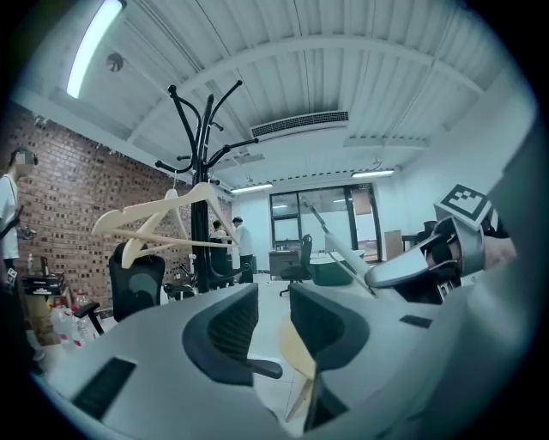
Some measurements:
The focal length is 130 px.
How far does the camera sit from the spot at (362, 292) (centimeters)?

The depth is 268.7 centimeters.

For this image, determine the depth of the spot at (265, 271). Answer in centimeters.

546.6 centimeters or so.

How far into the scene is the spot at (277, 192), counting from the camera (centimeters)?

Looks like 619.1 centimeters.

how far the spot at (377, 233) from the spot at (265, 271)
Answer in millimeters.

They're about 5298 millimeters apart.

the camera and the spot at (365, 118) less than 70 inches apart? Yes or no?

no

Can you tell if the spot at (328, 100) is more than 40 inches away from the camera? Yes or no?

yes

